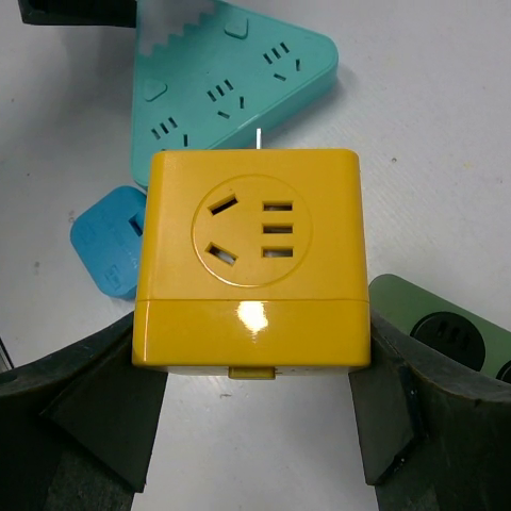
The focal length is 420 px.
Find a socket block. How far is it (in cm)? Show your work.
Position in the image: (242, 69)
Edge pixels: (133, 112), (321, 35)
Size in pixels = √((321 − 133)² + (112 − 35)²) = 203 px
Real size ≈ 12.6 cm
Depth = focal length × real size ÷ size in pixels = 420 × 12.6 ÷ 203 = 26.1 cm
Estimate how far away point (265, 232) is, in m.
0.109
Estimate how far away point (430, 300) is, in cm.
21.7
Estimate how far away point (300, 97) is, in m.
0.264
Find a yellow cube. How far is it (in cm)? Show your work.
Position in the image: (251, 287)
Edge pixels: (251, 150), (251, 377)
Size in pixels = 377 − 150 = 227 px
Real size ≈ 5.9 cm
Depth = focal length × real size ÷ size in pixels = 420 × 5.9 ÷ 227 = 10.9 cm
